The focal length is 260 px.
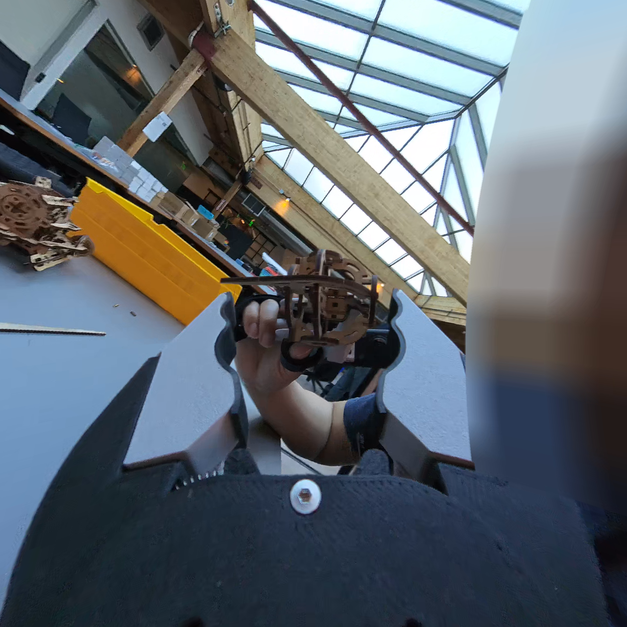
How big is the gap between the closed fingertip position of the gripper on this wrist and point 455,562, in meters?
0.12

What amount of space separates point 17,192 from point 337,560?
0.42 metres

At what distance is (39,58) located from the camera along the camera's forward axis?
351.9 centimetres

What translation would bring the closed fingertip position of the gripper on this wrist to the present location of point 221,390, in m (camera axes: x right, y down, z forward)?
(-0.026, 0.037, -0.076)

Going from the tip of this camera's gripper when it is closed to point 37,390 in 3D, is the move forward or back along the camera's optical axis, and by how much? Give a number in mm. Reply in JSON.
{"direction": "forward", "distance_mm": 31}

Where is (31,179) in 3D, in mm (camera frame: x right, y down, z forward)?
(-508, -242, 473)

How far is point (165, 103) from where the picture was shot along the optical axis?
3866 mm

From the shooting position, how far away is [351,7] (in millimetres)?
4012

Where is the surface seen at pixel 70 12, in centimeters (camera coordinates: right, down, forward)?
(-319.6, -395.1, 345.8)

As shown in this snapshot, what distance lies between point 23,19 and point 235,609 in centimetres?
586.4

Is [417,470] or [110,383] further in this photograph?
[110,383]

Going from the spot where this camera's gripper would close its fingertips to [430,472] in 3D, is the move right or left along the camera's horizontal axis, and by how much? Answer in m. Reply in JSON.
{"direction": "right", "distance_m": 0.028}

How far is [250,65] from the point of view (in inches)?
155.69

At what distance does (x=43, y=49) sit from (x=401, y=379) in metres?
6.07

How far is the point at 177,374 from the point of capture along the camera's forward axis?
0.268 ft

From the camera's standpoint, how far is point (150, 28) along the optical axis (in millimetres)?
4342

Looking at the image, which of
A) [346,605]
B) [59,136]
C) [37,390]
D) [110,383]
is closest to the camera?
[346,605]

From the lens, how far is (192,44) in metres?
3.79

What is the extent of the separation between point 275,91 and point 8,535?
529.7 centimetres

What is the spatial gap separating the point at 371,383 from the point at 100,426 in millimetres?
1182

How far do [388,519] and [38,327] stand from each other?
312 millimetres

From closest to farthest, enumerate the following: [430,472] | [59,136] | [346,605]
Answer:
1. [346,605]
2. [430,472]
3. [59,136]

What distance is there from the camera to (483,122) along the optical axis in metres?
4.94

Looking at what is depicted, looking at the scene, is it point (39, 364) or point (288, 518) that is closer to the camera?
point (288, 518)

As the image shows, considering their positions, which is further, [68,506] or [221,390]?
[221,390]

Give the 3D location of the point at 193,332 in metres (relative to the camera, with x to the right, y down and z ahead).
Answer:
(-0.045, 0.007, 0.099)

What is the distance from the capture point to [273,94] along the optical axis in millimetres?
4053
